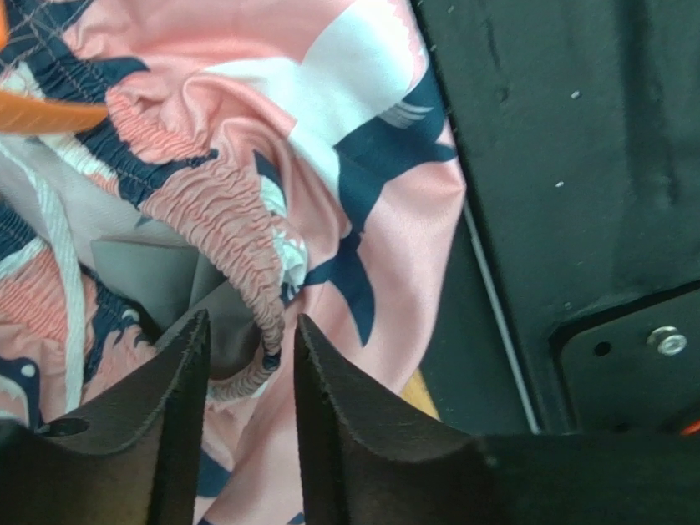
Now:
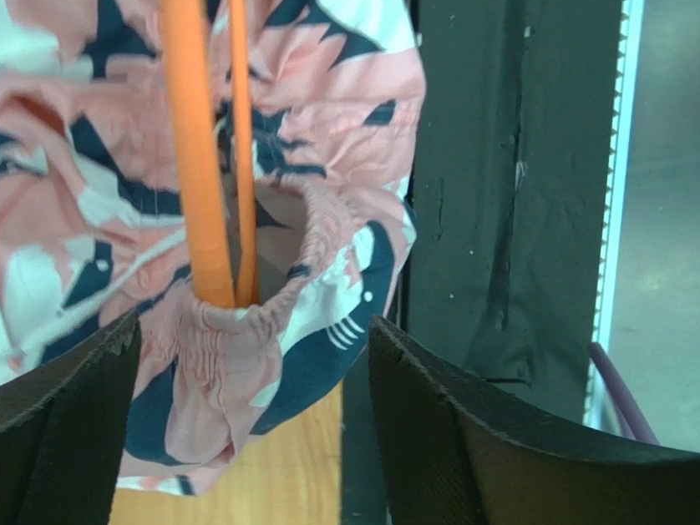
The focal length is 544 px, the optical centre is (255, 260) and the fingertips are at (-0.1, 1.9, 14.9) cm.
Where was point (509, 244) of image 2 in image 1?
[650, 47]
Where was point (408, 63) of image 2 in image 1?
out of view
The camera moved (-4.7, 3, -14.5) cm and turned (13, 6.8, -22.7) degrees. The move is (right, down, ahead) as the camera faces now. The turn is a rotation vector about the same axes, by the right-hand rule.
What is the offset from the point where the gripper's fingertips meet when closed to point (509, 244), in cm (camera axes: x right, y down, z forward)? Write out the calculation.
In image 1: (650, 47)
Lens distortion: small
With the camera's turn undone = (650, 47) rotated by (-13, -6.8, 22.7) degrees = (573, 324)
Disparity in y = 324 - 244 = 80 px
Pixels from centre = 324 - 260 = 64 px
Depth = (focal length * move down - pixels from centre * move ahead) / disparity = (544 * 3 - 64 * (-14.5)) / 80 = (1632 - (-928)) / 80 = 2560 / 80 = 32.0 cm
Right of the camera ~ 15.1 cm
Down from the camera ~ -1.0 cm
From the fingertips = (right, down, depth) - fingertips = (15.1, -1.0, 32.0) - (-0.1, 1.9, 14.9) = (15.2, -2.9, 17.1) cm
Between the fingers? no
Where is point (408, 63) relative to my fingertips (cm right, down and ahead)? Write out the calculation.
In image 1: out of view, so can't triangulate
Estimated depth ~ 28.8 cm
Right of the camera = (x - centre x) * depth / focal length = (408 - 255) * 28.8 / 544 = 8.1 cm
Down from the camera = (y - centre y) * depth / focal length = (63 - 260) * 28.8 / 544 = -10.4 cm
From the fingertips = (right, down, depth) - fingertips = (8.1, -10.4, 28.8) - (-0.1, 1.9, 14.9) = (8.2, -12.3, 13.9) cm
Between the fingers? no
